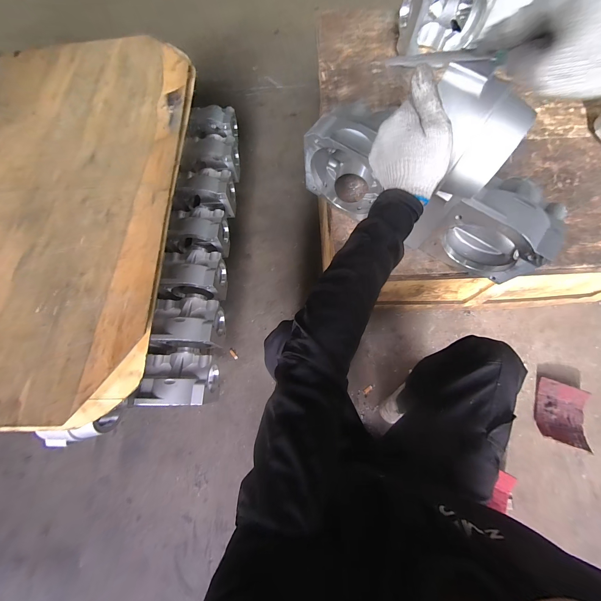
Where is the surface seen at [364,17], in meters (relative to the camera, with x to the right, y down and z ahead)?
(0.204, -0.904, 0.856)

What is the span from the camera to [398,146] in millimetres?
297

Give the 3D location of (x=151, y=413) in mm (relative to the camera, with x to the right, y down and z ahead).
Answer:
(-522, 398, 939)

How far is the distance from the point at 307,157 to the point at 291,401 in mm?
475

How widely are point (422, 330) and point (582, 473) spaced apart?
0.626m

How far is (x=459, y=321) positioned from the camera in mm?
1022

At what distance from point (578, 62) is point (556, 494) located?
1.170 meters

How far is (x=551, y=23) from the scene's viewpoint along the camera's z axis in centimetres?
19.1

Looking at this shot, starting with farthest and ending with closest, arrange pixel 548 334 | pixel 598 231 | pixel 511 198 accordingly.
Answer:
pixel 548 334
pixel 598 231
pixel 511 198

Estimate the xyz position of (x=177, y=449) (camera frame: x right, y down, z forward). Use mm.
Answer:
(-417, 509, 912)

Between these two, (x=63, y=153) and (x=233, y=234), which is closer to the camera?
(x=63, y=153)

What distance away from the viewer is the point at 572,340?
983mm

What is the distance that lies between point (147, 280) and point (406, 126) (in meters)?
0.541

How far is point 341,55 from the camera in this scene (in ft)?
2.558

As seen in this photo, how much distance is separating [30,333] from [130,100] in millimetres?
641

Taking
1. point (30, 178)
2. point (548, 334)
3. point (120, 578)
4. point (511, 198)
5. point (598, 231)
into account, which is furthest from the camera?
point (548, 334)

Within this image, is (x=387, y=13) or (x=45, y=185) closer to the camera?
(x=45, y=185)

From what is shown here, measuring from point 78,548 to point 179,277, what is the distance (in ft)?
3.022

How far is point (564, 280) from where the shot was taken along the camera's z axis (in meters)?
0.928

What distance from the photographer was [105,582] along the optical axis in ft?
2.691

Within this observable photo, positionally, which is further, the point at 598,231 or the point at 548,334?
the point at 548,334

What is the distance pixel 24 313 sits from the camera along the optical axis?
1.821 feet

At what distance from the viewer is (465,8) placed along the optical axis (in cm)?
73.9
